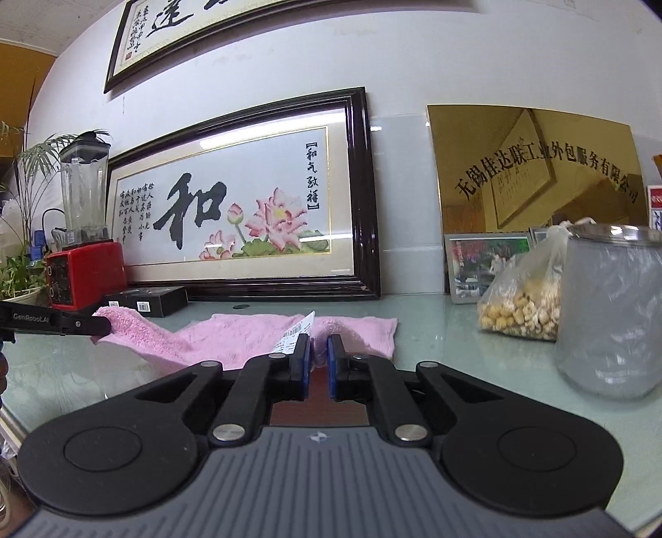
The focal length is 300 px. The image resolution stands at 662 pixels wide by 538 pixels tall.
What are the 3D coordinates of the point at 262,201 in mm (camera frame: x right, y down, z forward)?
(-127, -151, 654)

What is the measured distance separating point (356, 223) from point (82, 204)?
0.668 m

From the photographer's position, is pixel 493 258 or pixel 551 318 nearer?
pixel 551 318

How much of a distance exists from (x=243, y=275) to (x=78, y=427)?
62.3 centimetres

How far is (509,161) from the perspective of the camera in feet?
1.693

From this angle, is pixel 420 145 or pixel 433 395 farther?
pixel 420 145

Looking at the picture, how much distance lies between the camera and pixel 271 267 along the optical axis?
640mm

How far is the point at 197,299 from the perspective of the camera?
68.4cm

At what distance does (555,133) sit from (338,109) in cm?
49.5

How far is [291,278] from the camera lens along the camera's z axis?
62.1 cm

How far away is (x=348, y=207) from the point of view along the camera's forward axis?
602mm

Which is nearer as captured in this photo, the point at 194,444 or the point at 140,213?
the point at 194,444

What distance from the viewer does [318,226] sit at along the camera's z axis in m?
0.617

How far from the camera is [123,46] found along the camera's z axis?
0.727 m

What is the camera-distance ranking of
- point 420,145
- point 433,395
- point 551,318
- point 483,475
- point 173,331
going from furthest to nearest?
point 420,145 > point 173,331 > point 551,318 > point 433,395 > point 483,475

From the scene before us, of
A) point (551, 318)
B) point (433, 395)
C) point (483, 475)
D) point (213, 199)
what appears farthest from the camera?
point (213, 199)

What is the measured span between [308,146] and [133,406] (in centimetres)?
64.8

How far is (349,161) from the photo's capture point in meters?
0.599

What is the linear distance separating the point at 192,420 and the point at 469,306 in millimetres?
503

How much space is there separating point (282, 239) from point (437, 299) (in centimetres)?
33.1

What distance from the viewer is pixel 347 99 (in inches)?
23.68

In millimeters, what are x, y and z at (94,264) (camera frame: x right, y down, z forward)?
(-535, -15, 583)

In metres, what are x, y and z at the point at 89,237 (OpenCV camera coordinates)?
(-0.569, -0.082, 0.600)
